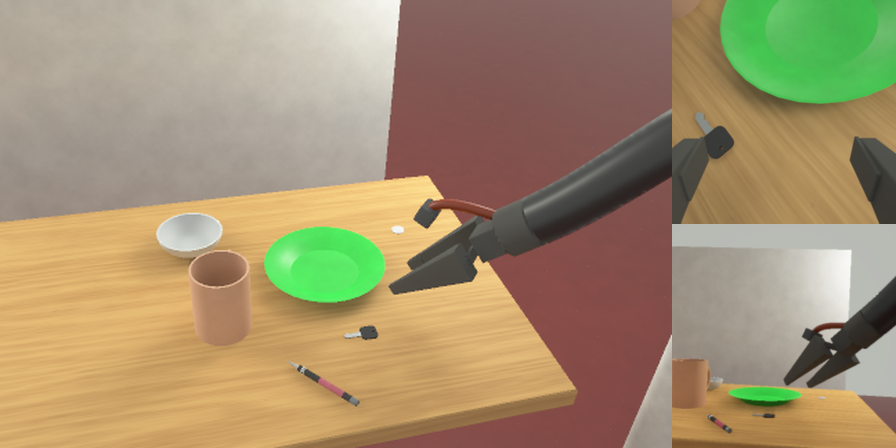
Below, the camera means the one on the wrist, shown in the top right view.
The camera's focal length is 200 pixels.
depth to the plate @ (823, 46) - 184 millimetres
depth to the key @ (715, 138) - 167 millimetres
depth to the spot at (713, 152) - 163 millimetres
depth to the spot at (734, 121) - 174 millimetres
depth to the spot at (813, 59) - 180 millimetres
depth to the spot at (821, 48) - 183 millimetres
